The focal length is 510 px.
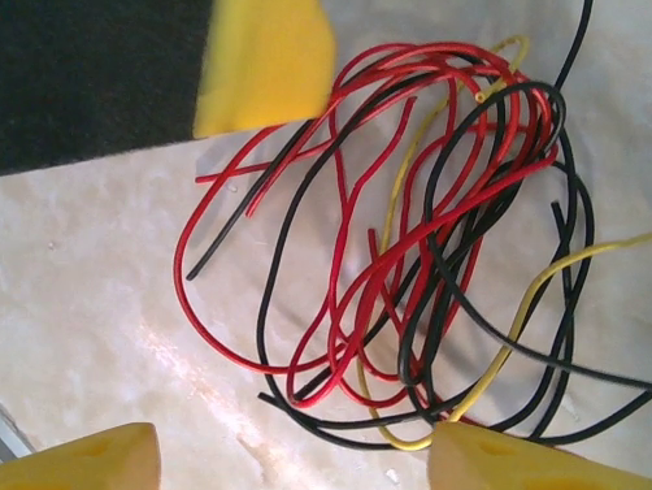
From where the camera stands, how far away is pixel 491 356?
22.6cm

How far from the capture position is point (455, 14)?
244 millimetres

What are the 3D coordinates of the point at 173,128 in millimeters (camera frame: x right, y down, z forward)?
(-20, -15, 64)

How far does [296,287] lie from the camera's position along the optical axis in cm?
24.3

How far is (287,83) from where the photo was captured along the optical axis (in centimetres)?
8.0

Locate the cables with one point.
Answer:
(434, 264)

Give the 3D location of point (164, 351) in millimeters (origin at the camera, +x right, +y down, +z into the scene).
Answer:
(-81, 54, 251)

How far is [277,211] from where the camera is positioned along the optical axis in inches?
9.80

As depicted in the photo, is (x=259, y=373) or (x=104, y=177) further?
(x=104, y=177)

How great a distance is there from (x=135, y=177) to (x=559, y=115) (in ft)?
0.658

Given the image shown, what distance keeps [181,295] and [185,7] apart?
197 mm

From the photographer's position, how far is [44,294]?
0.871ft

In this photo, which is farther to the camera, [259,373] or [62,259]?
[62,259]

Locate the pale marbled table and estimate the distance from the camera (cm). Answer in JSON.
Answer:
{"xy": [72, 276], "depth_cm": 26.4}

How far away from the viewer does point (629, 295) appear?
0.722 ft

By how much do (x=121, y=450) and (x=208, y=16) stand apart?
2.50 inches

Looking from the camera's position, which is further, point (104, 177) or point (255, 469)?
point (104, 177)

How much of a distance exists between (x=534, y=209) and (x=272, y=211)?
0.390 feet

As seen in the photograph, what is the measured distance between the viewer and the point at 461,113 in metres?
0.239
